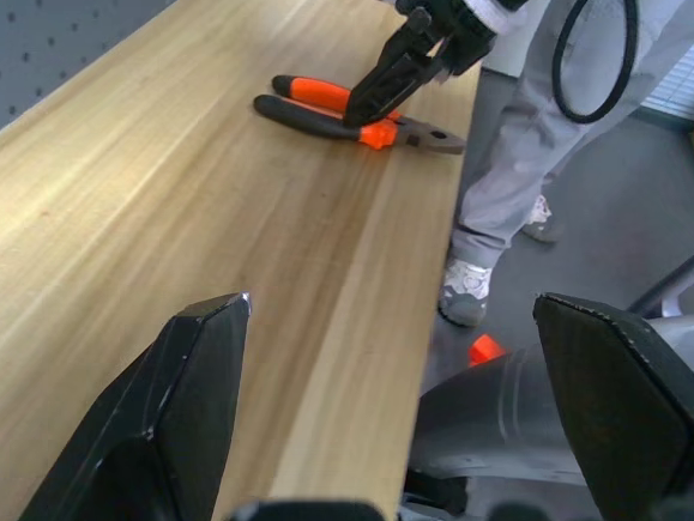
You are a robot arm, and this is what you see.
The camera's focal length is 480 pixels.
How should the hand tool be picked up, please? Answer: Hold it firmly around both handles, keeping clear of the jaws so they don't pinch anything.
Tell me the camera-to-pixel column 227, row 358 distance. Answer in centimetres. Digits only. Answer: 8.8
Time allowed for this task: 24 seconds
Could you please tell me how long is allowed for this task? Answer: The time allowed for this task is 24 seconds.
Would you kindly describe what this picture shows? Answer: A black robotic gripper is at a pair of pliers with orange and black handles on a wooden table, with a person's legs beside it and another gripper's dark fingers in the foreground.
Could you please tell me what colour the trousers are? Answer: Light grey.
